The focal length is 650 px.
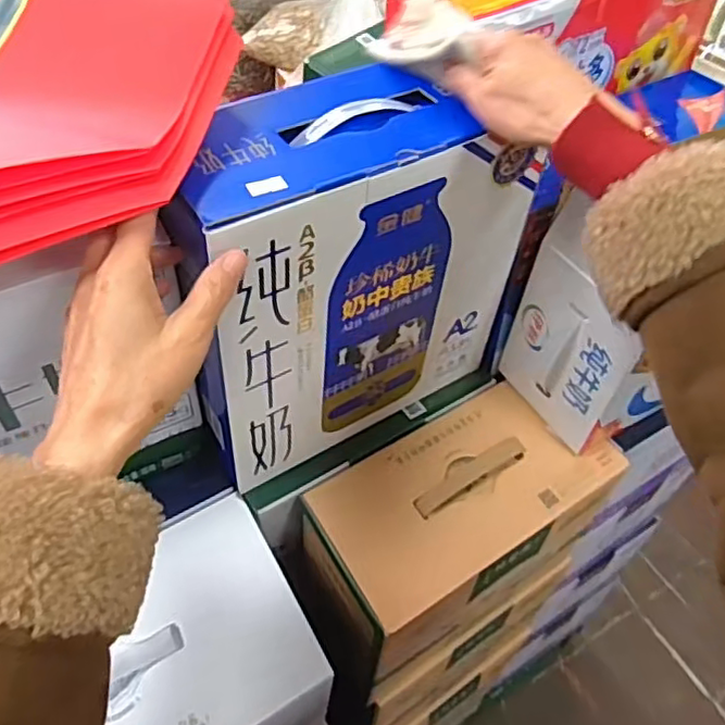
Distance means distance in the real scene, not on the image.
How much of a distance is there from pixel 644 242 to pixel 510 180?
16.8cm

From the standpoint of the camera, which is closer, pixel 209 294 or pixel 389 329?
pixel 209 294

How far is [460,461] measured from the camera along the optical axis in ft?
2.009

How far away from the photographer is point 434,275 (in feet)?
1.646

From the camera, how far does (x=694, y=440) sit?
340 millimetres

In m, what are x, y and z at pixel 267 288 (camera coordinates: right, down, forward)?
(-0.059, -0.049, 0.401)

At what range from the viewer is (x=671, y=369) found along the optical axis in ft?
1.103

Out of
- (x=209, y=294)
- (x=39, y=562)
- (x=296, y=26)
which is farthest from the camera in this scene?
(x=296, y=26)

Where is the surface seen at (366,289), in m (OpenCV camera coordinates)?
(0.003, -0.055, 0.463)

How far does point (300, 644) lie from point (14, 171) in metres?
0.389

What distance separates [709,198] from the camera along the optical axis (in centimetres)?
30.2

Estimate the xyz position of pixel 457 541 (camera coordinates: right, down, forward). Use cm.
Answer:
(7.7, 14.1, 57.3)

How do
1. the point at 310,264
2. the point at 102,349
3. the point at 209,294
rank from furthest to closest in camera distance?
the point at 310,264 > the point at 209,294 > the point at 102,349

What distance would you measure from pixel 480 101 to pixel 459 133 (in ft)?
0.077

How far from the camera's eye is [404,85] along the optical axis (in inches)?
17.36

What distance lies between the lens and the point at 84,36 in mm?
354

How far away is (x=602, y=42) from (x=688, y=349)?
0.409m

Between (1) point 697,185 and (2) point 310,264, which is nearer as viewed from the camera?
(1) point 697,185

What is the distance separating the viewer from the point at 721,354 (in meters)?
0.308

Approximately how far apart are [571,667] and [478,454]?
34.20 inches

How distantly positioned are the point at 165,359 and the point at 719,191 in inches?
10.60

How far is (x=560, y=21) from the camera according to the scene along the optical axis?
21.02 inches

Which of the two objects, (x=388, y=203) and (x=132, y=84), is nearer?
(x=132, y=84)
